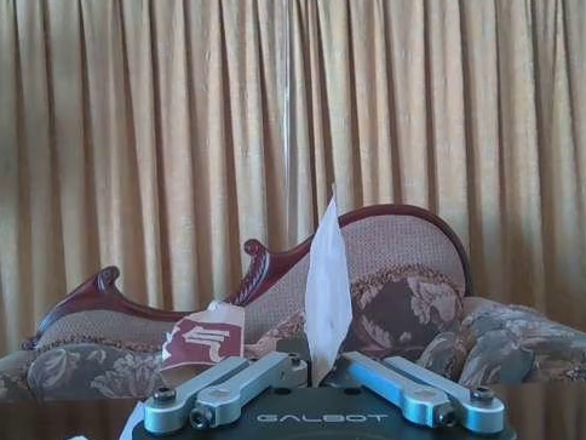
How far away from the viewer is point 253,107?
7.614 feet

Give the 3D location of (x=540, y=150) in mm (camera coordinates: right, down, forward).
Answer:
(1220, -339, 2361)

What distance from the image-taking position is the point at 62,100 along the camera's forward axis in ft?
7.659

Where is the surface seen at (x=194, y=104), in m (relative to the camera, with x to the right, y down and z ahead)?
(-0.483, -0.563, 2.331)

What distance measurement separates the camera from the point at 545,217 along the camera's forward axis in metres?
2.351

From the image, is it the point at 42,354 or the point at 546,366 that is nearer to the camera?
the point at 546,366

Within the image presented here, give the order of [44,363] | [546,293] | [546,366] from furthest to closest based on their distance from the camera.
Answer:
[546,293], [44,363], [546,366]

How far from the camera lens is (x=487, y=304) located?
5.193 ft

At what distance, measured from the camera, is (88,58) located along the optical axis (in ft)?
7.670

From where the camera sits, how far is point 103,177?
2.336 metres

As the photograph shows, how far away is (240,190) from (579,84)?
5.742 feet

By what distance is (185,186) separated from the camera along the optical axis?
2317 millimetres

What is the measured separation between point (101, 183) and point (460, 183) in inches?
69.89

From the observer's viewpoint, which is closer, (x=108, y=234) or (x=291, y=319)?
(x=291, y=319)

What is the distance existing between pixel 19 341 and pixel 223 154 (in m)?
1.395

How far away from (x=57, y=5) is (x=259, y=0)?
1.000 meters

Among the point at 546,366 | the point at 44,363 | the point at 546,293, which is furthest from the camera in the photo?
the point at 546,293

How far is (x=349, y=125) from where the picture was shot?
93.28 inches

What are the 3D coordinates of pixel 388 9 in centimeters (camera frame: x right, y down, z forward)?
(47.0, -104.2, 238.1)

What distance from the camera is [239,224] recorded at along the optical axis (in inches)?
91.86

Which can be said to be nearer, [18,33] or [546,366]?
[546,366]

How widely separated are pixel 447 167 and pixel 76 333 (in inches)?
71.23

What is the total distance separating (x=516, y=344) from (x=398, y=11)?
74.50 inches
